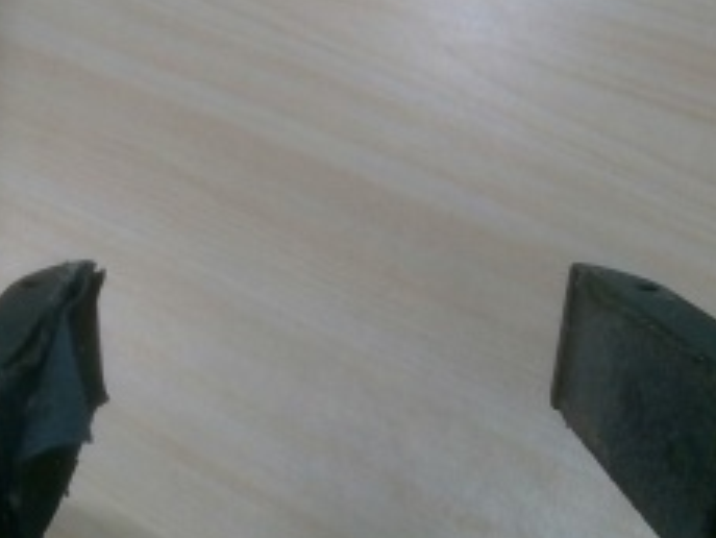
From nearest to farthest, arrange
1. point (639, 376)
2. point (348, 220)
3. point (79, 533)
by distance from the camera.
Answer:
point (639, 376), point (79, 533), point (348, 220)

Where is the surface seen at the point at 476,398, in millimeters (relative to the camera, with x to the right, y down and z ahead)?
(27, 31, 167)

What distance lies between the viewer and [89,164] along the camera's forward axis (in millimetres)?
193

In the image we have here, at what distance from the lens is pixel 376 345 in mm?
172

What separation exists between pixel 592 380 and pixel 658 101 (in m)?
0.155

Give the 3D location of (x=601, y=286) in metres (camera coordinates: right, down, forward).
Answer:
(0.032, 0.002, 0.094)

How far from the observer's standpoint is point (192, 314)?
6.74 inches

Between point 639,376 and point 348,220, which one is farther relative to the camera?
point 348,220

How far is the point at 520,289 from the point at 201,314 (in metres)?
0.083

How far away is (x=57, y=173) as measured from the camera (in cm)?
19.0

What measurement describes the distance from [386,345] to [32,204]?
10.7 cm

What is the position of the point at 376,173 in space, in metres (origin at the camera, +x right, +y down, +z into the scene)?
(0.005, -0.028, 0.199)

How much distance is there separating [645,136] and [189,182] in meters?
0.136

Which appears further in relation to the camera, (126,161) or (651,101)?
(651,101)

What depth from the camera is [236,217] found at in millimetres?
187

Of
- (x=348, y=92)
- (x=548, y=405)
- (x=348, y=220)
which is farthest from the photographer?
(x=348, y=92)

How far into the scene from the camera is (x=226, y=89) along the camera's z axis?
0.212 meters

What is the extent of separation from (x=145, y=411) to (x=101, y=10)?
0.485 feet

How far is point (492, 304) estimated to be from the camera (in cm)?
18.0

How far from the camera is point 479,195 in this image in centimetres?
19.8

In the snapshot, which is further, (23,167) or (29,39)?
(29,39)

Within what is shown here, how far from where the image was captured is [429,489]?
0.155 meters
